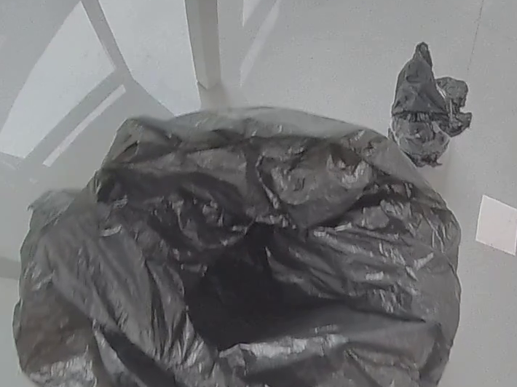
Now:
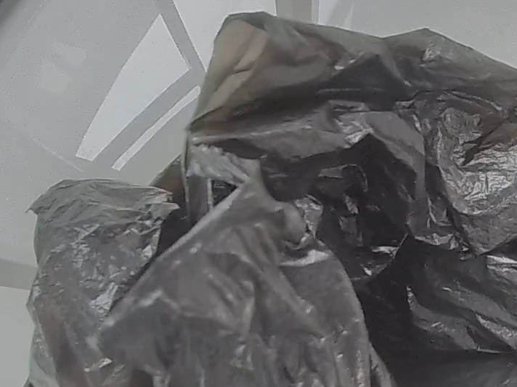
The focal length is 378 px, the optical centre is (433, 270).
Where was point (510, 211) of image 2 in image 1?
[317, 202]
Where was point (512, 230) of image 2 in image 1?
[322, 214]
